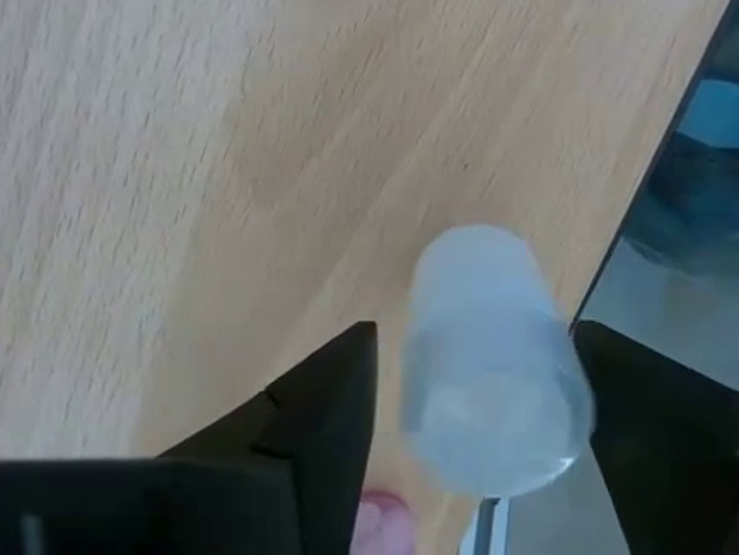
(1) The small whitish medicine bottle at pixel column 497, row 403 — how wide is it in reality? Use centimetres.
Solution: 3.2 cm
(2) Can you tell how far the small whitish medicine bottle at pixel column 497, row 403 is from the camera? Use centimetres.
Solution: 9.2 cm
